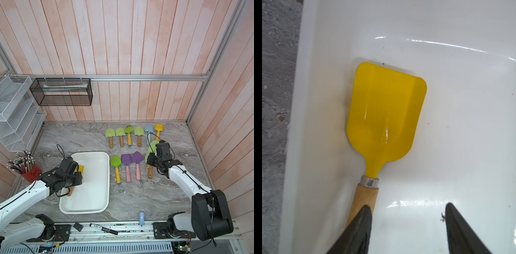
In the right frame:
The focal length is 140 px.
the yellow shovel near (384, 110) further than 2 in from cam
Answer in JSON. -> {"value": true}
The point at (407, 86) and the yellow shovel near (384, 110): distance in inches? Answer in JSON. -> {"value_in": 1.1}
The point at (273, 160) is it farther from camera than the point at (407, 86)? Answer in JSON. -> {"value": true}
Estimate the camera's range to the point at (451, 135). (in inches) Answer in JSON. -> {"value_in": 6.0}
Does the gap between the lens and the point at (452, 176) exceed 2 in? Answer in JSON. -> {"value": true}
